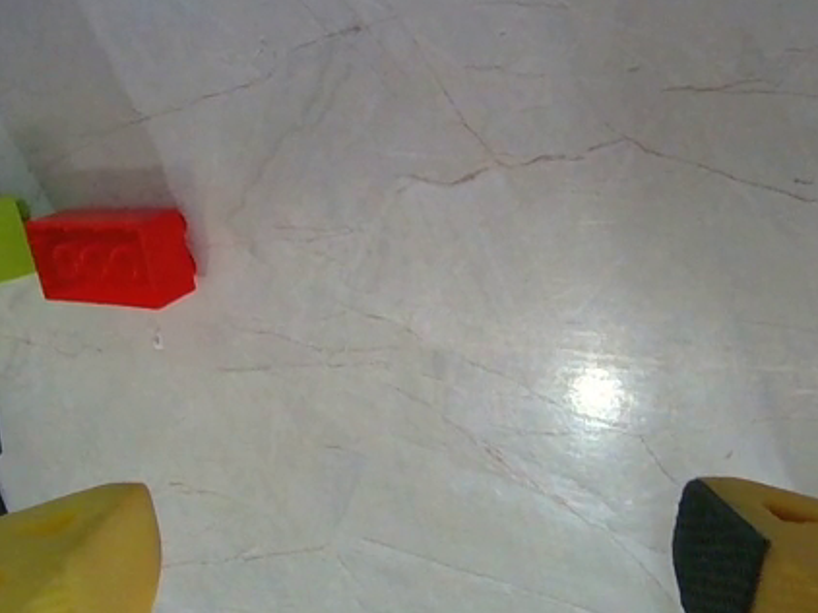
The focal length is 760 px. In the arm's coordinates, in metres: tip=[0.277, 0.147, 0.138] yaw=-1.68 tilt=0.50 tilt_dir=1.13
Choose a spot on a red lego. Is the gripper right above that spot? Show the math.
Red lego: pixel (97, 257)
Spot straight below the gripper: (634, 238)
Error right in the picture ≈ -0.185 m
Error up in the picture ≈ -0.026 m
Picture right, in the arm's axes = (cos(yaw), sin(yaw)) = (cos(-1.68), sin(-1.68)) = (-0.109, -0.994)
Picture up, in the arm's axes = (-sin(yaw), cos(yaw)) = (0.994, -0.109)
Move = error right × picture right + error up × picture up = -0.185 × (-0.109, -0.994) + (-0.026) × (0.994, -0.109) = (-0.006, 0.187) m
Target = tip + move = (0.277, 0.147) + (-0.006, 0.187) = (0.271, 0.334) m
Length of the move = √((-0.006)² + 0.187²) = 0.187 m
Lined up (within 0.02 m)? 0.187 ≥ 0.02, so no
